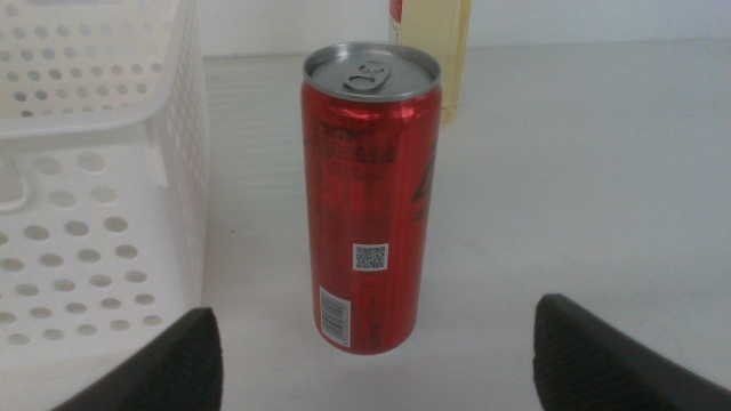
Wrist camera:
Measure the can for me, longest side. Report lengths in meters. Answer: 0.149
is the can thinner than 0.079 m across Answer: yes
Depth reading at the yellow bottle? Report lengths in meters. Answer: 0.421
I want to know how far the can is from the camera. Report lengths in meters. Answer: 0.201
